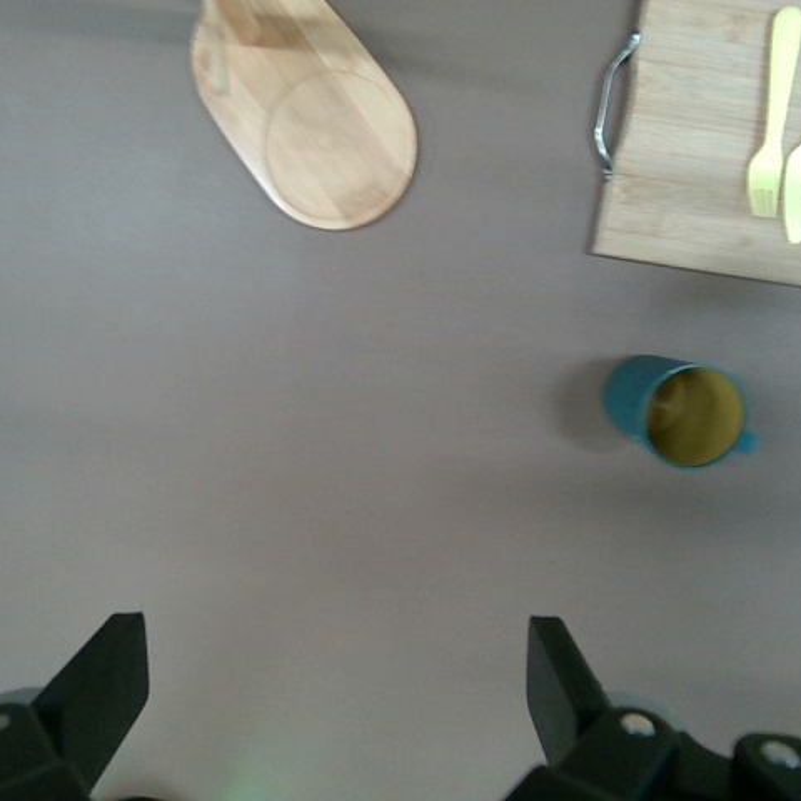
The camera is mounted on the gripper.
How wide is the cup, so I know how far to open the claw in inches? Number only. 4.4
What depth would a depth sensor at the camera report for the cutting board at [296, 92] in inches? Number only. 21.2
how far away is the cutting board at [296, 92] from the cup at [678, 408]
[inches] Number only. 16.8
